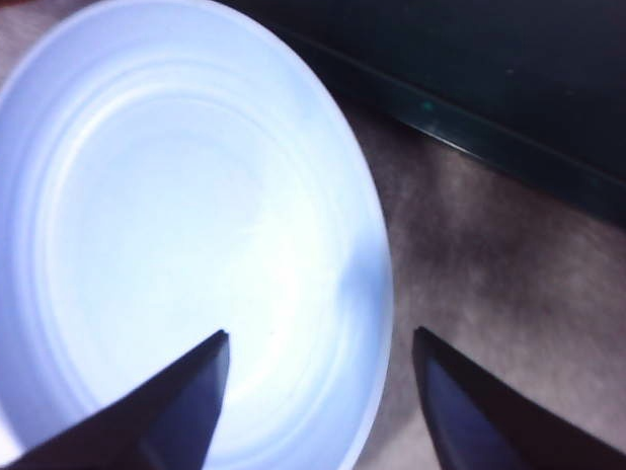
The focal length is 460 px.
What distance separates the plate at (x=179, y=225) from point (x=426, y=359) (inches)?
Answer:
around 5 inches
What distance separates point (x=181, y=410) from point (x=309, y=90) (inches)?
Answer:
around 4 inches
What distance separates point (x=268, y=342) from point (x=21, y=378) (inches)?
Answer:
around 5 inches
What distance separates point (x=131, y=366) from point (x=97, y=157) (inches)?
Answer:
around 4 inches
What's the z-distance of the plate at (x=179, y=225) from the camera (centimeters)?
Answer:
around 18 centimeters
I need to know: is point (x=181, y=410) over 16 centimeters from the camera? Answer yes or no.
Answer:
no
